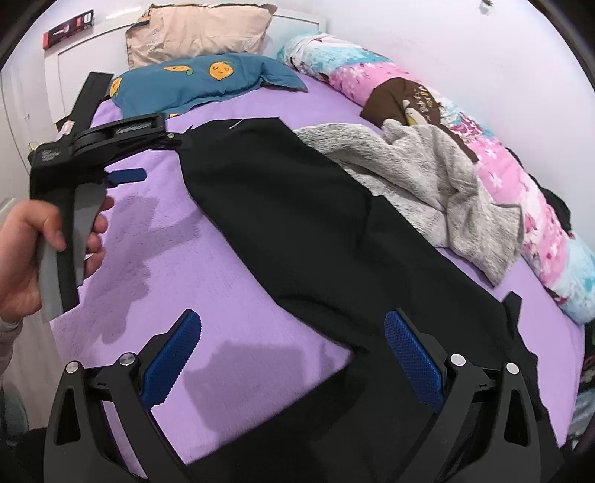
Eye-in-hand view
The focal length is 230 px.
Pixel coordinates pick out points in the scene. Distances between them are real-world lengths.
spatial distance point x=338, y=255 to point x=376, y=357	14.2cm
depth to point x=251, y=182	31.3cm
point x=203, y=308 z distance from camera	24.8cm
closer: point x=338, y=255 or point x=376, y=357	point x=376, y=357
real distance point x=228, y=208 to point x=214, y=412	25.7cm
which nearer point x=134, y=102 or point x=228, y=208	point x=228, y=208
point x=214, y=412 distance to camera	18.7cm
